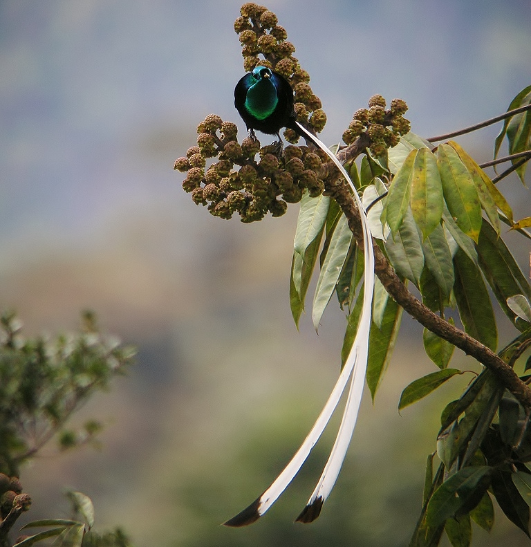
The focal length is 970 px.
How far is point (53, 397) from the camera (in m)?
1.642
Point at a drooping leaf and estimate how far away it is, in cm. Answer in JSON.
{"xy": [306, 250], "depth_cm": 180.3}
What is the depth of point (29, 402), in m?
1.617
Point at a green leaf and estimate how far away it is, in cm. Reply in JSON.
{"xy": [331, 269], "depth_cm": 173.7}
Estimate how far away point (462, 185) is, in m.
1.505
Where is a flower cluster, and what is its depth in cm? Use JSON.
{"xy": [250, 175], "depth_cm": 138.3}
